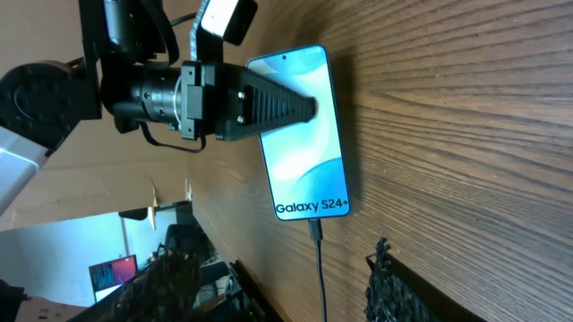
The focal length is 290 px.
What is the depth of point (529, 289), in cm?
17.0
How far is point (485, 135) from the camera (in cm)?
18.1
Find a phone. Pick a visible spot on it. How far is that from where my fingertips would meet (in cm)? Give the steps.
Where the fingertips would meet: at (283, 266), depth ≈ 9.5 cm
Phone: at (301, 148), depth ≈ 26.5 cm
Ahead = object depth - fingertip depth = 26.5 - 9.5 = 17.0 cm
Right of the fingertips ≈ 1.6 cm
Down from the fingertips ≈ -4.5 cm
Straight-line distance = sqrt(ahead^2 + right^2 + down^2) = sqrt(17.0^2 + 1.6^2 + (-4.5)^2) = 17.7 cm
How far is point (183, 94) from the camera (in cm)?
23.2
